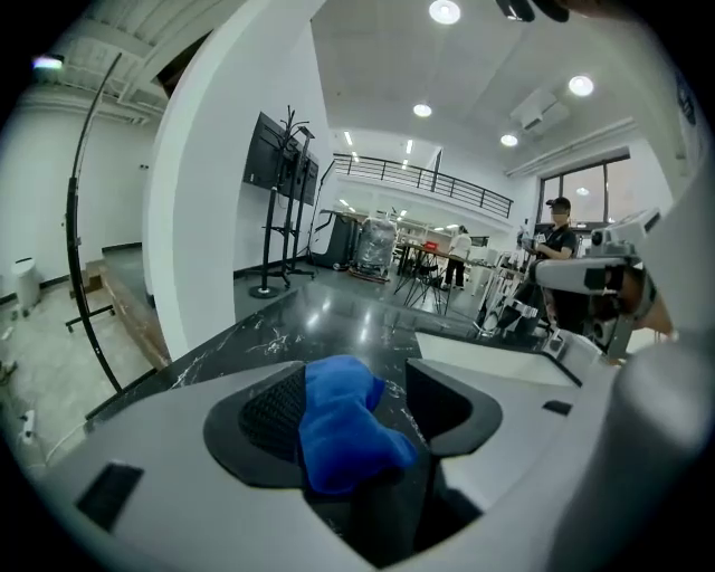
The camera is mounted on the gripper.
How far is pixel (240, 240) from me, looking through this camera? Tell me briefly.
146 centimeters.
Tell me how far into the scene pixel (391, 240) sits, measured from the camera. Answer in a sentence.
It's 267 centimeters away.
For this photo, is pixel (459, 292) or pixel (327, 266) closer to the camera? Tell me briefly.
Looks like pixel (327, 266).
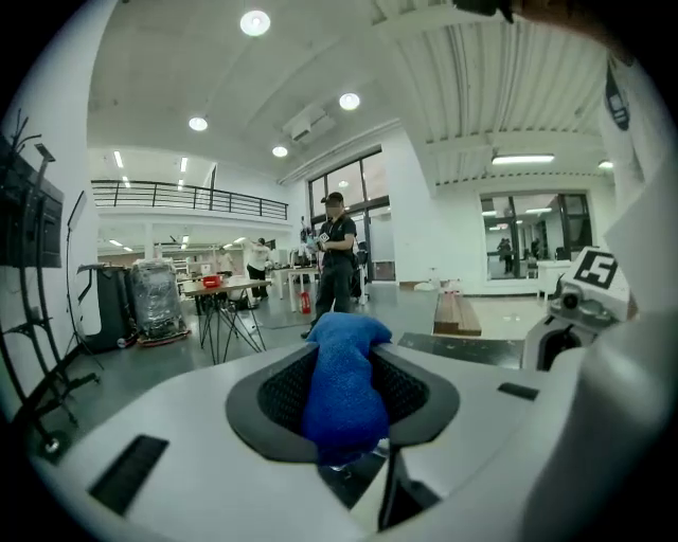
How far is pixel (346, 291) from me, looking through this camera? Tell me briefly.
162 centimeters.
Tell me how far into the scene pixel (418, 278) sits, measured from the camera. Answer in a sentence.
It's 387 centimeters away.
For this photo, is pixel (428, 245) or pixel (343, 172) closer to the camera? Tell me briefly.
Looks like pixel (428, 245).
